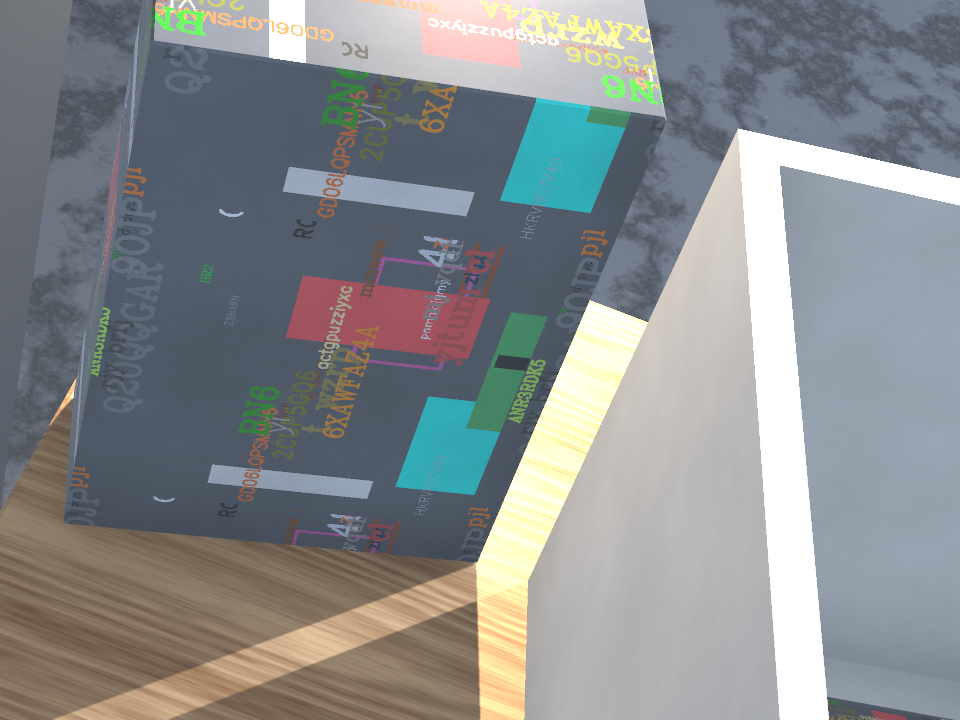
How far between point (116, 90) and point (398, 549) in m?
1.476

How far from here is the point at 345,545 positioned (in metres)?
0.727

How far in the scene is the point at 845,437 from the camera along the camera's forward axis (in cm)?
66.1

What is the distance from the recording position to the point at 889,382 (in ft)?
2.105

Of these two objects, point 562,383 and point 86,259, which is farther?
point 86,259

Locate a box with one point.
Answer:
(350, 262)

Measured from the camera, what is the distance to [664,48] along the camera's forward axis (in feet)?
7.895

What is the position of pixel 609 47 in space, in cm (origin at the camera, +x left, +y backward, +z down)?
(-3.7, -60.2, -9.0)

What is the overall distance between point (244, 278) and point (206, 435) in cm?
7.5

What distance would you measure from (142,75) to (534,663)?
25.0 cm

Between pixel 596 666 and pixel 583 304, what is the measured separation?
11.0 cm

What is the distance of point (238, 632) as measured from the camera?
27.43 inches

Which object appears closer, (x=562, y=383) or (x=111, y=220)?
(x=111, y=220)

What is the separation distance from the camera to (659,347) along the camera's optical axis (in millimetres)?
622

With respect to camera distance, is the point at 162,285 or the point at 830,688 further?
the point at 830,688

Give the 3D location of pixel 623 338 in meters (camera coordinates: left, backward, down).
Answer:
(-0.057, -0.835, -0.009)

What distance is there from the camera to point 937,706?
0.748 m

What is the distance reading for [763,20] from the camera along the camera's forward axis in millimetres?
2492
